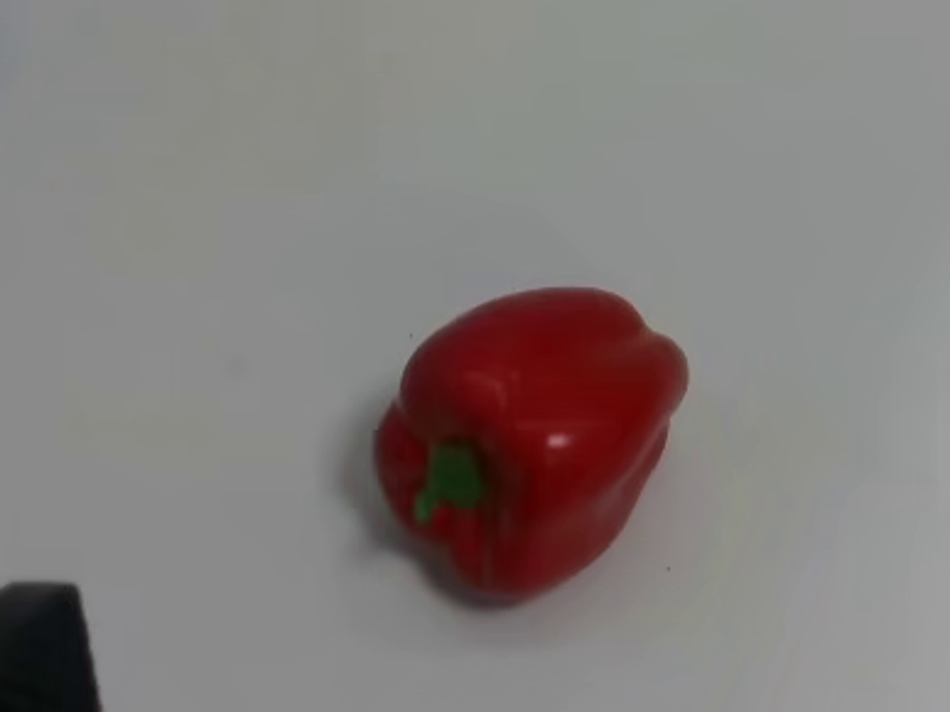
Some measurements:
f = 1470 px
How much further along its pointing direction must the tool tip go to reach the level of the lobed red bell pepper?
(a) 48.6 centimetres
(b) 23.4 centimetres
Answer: b
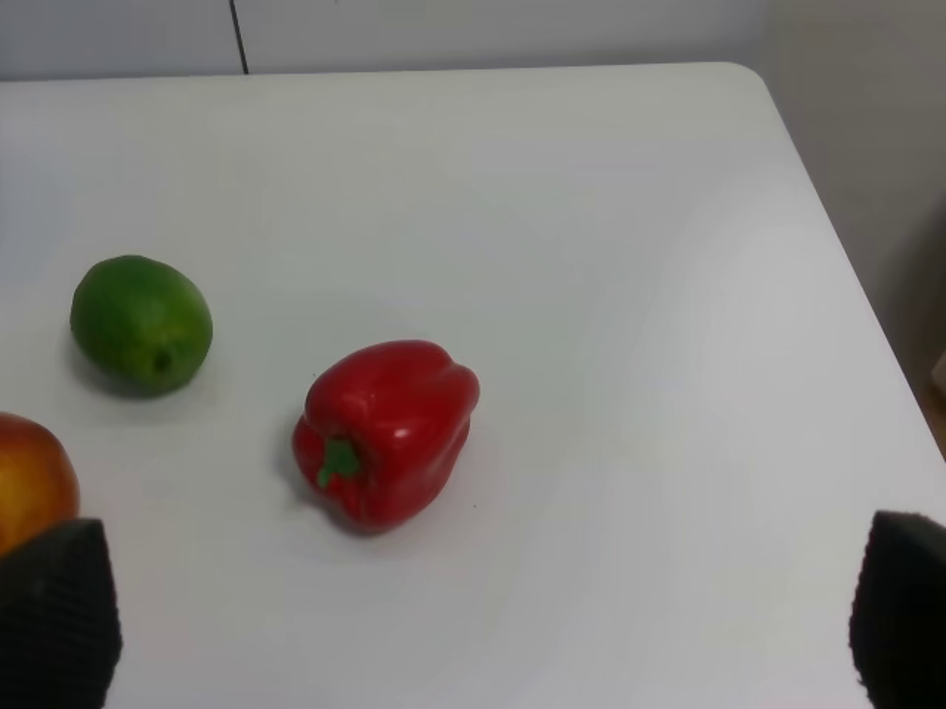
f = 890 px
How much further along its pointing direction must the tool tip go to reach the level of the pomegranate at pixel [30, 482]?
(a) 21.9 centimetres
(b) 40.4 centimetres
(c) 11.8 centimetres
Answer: a
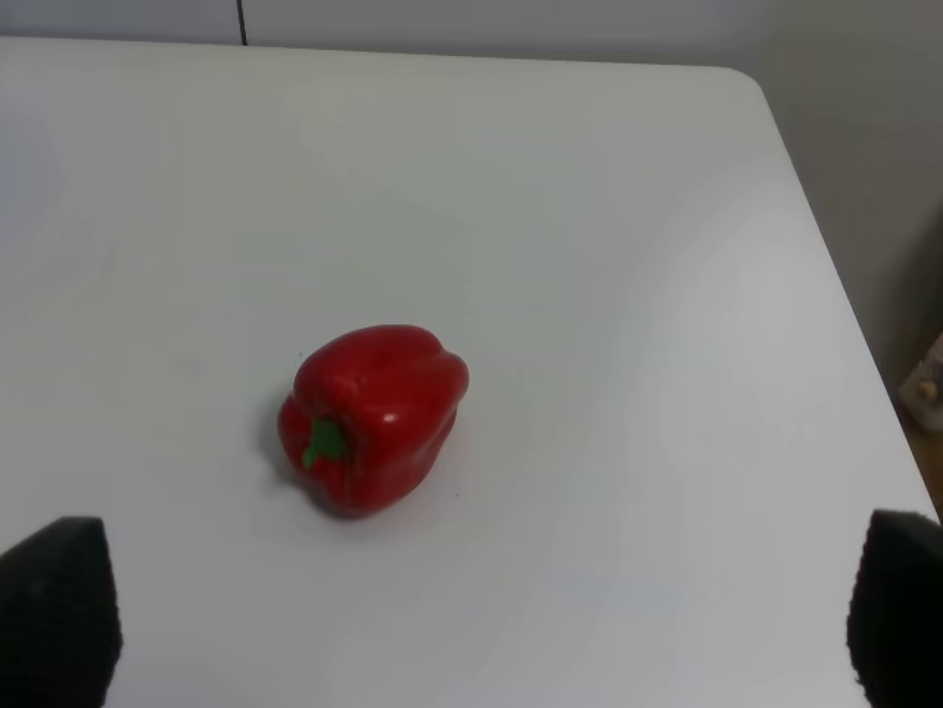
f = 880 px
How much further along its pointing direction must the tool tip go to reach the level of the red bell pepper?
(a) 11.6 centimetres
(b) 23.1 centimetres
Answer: b
